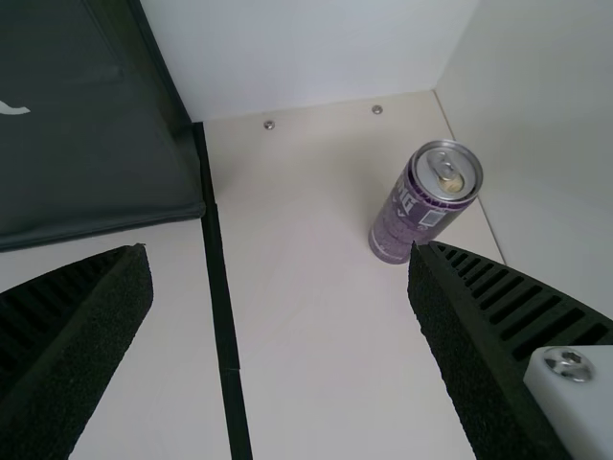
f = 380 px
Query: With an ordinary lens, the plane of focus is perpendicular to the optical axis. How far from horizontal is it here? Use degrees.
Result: 21
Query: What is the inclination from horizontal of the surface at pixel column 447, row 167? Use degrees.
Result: 5
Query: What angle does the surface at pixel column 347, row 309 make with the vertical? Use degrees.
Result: 90
